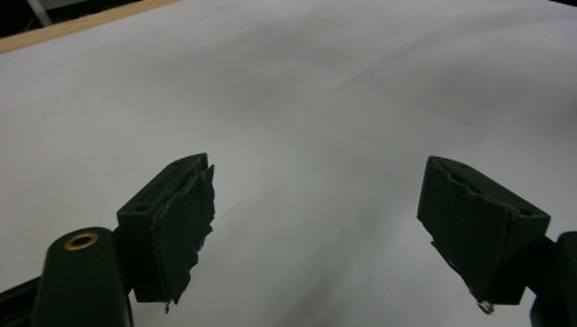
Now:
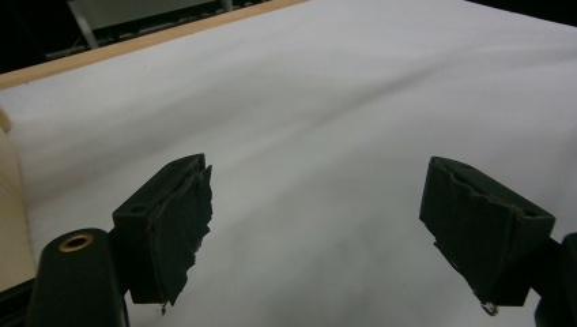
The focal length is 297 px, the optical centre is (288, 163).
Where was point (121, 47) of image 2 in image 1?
[67, 26]
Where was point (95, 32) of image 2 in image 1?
[50, 12]
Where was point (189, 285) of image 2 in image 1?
hidden
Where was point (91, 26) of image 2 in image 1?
[45, 6]
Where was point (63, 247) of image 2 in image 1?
on the gripper
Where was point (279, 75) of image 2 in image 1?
[240, 54]
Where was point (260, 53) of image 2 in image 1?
[220, 31]
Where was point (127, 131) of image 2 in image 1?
[69, 121]
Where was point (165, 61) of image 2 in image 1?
[115, 42]
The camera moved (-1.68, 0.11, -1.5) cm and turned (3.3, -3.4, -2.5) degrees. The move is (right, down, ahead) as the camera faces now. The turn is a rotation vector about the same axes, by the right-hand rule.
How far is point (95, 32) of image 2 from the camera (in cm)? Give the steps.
In image 1: (50, 12)
Lens distortion: small
Corrected for the turn = (50, 12) rotated by (-3.3, 3.4, 2.5) degrees = (89, 30)
Disparity in x = 89 - 95 = -6 px, too small to triangulate
Estimated depth: about 142.5 cm
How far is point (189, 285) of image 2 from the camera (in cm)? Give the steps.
In image 1: hidden, so can't triangulate
Estimated depth: about 16.6 cm
